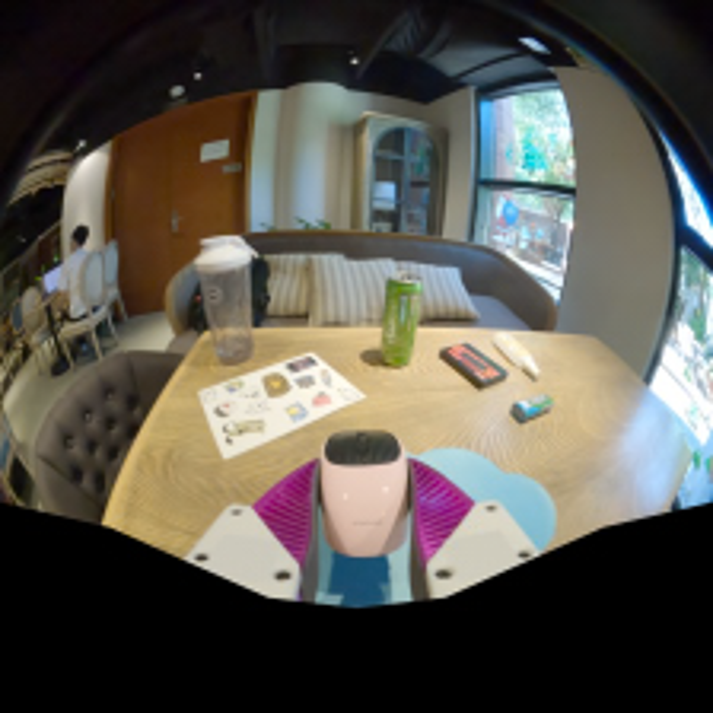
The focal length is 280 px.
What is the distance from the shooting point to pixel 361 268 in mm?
1284

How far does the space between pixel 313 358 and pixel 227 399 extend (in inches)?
6.68

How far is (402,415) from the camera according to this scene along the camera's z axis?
14.61 inches

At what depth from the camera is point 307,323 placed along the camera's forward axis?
1.163m

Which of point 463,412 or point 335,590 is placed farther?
point 463,412

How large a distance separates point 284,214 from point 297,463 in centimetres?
278.9

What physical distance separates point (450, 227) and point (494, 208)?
1.829 ft

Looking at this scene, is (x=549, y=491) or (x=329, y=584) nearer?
(x=329, y=584)

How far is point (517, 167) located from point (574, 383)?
6.764 ft

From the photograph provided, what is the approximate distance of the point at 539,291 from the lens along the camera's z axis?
111.2 centimetres

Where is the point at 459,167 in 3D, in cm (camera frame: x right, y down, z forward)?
(96.8, -177.6, 203.6)

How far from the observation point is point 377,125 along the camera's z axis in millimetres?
1880

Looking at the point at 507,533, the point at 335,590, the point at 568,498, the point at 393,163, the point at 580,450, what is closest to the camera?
the point at 507,533

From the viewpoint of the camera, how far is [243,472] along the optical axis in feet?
0.903

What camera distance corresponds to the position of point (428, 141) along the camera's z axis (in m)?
2.153

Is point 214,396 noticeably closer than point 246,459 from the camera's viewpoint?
No

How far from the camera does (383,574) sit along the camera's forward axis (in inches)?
7.30

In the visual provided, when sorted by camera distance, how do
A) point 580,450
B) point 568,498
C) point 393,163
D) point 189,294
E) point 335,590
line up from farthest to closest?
point 393,163, point 189,294, point 580,450, point 568,498, point 335,590

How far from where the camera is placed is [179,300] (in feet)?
3.435

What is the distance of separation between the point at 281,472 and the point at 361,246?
138.0cm

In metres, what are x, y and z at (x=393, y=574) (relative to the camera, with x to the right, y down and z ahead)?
(0.032, 0.192, 0.185)

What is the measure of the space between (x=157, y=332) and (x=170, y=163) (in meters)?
1.962

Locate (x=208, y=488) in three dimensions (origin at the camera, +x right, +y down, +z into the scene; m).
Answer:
(-0.163, 0.146, 0.249)
